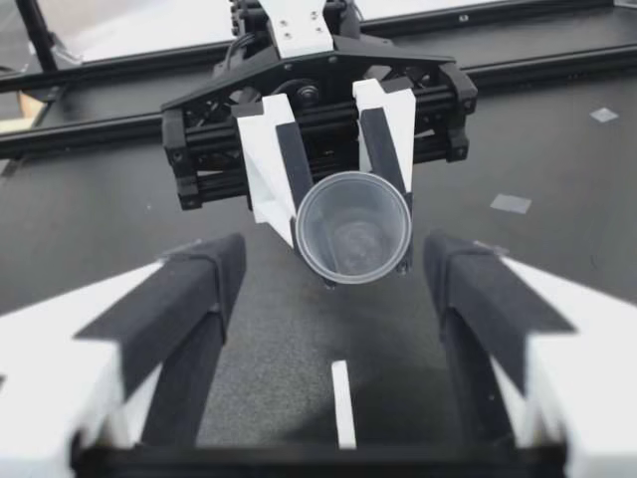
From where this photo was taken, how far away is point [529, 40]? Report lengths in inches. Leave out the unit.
30.7
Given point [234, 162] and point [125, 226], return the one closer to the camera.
point [234, 162]
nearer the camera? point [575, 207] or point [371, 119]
point [371, 119]
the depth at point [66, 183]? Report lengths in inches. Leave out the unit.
24.9
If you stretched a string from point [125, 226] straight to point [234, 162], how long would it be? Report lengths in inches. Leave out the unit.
11.1
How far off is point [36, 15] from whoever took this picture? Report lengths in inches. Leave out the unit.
31.5
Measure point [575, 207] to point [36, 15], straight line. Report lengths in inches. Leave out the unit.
27.0
